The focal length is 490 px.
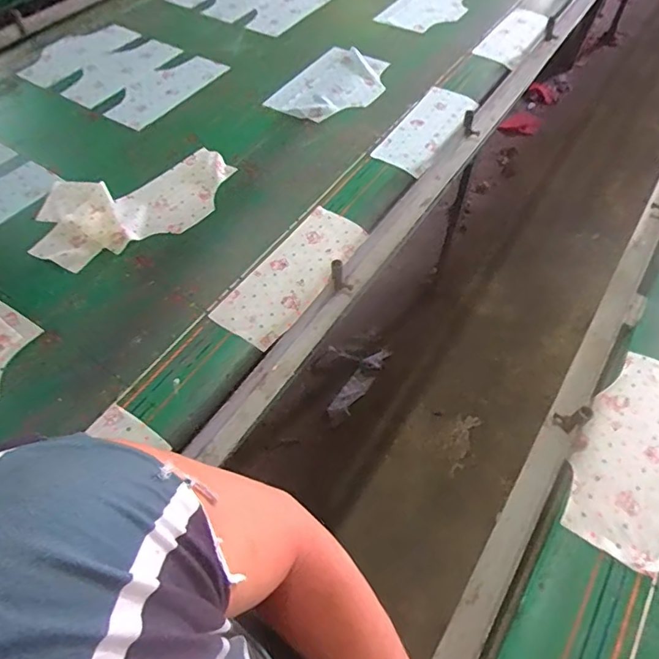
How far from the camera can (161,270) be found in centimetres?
89.8

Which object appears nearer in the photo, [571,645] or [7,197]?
[571,645]

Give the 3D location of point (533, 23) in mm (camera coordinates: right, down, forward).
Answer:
(593, -888, 1418)

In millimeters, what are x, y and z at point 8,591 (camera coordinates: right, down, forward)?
(-122, 100, 186)

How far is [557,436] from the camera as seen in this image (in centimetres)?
71.2

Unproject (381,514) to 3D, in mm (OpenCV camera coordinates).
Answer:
(170, 608, 1603)

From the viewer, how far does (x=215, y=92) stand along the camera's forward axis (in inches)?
48.74

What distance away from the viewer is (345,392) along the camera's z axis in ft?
5.867

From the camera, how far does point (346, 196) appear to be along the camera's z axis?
1.005 metres

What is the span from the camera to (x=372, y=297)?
197.7cm

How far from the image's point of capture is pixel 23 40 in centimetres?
149.5

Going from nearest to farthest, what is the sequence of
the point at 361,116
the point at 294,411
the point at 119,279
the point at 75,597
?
the point at 75,597 → the point at 119,279 → the point at 361,116 → the point at 294,411

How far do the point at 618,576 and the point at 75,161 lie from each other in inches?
52.01

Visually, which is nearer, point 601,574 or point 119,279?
point 601,574

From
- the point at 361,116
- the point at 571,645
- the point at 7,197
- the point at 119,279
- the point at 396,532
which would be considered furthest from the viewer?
the point at 396,532

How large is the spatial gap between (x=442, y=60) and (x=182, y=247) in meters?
0.919

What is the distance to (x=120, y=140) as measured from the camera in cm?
117.1

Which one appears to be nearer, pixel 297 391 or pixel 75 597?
pixel 75 597

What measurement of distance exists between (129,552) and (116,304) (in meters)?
0.713

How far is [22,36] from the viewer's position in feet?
4.883

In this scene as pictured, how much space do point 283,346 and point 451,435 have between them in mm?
1087

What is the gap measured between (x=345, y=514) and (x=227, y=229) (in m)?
1.067

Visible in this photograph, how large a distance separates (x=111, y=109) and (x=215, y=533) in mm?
1255
